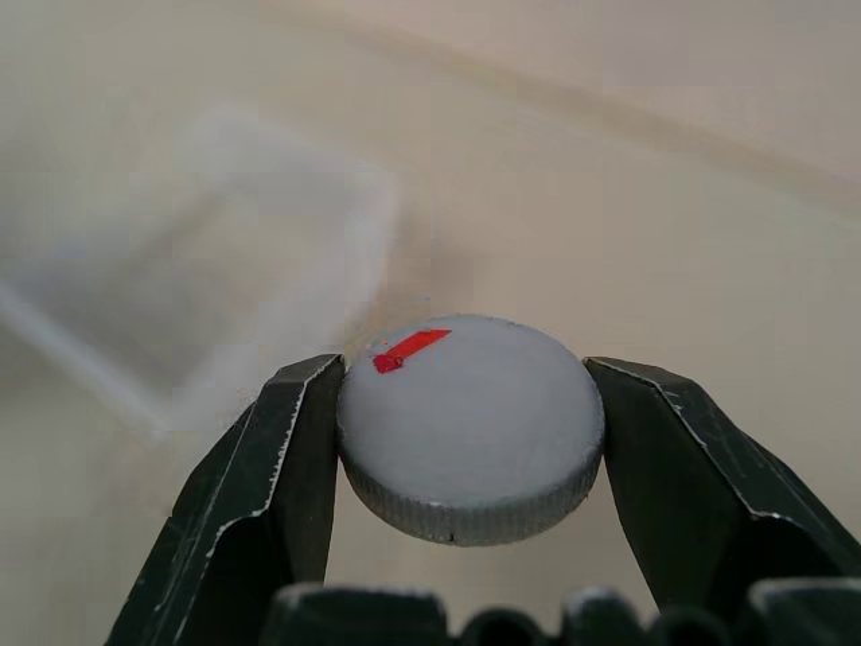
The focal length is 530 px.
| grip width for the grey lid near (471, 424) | 4 cm |
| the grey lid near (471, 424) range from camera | 8 cm |
